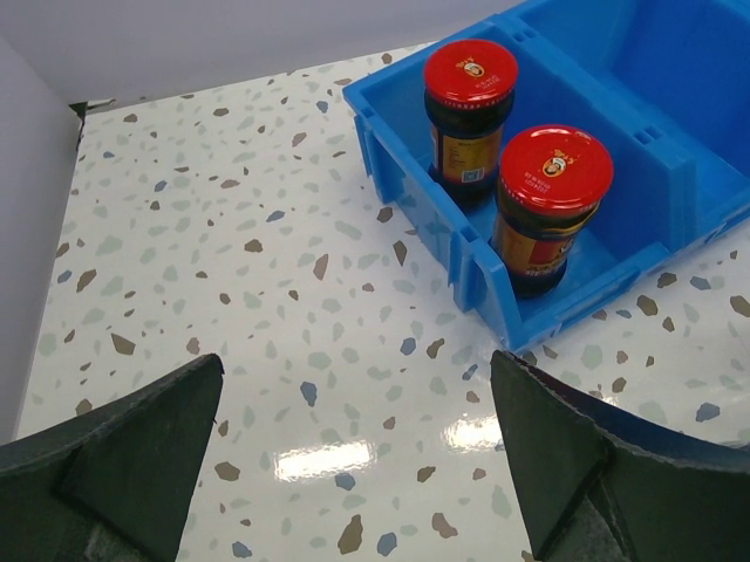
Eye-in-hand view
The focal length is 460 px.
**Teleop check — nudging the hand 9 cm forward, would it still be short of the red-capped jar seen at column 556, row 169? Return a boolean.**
true

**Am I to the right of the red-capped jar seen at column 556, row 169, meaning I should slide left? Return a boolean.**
false

